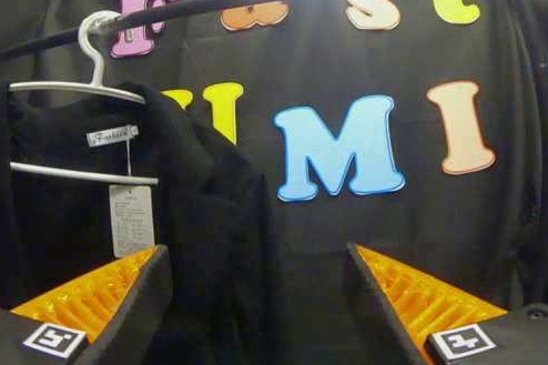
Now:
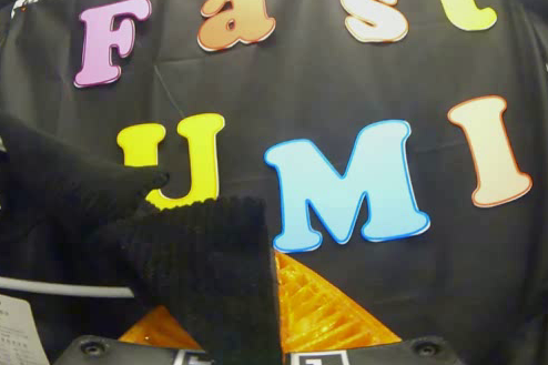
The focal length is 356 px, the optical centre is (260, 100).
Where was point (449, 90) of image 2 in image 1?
[430, 73]
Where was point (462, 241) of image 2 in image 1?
[432, 200]
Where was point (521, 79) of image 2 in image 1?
[496, 68]
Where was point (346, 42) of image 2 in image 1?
[346, 29]
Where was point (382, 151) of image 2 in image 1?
[369, 120]
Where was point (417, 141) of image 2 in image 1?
[399, 114]
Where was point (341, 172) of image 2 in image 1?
[335, 136]
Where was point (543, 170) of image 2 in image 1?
[508, 147]
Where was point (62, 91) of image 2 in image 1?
hidden
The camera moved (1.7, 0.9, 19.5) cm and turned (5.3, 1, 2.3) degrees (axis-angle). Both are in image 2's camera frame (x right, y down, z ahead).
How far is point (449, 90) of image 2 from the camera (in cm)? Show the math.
In image 1: (430, 73)
Lens distortion: too large to triangulate
Depth by eye ≈ 81.8 cm
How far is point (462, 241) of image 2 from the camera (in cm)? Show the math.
In image 1: (432, 200)
Lens distortion: too large to triangulate
Depth by eye ≈ 66.3 cm
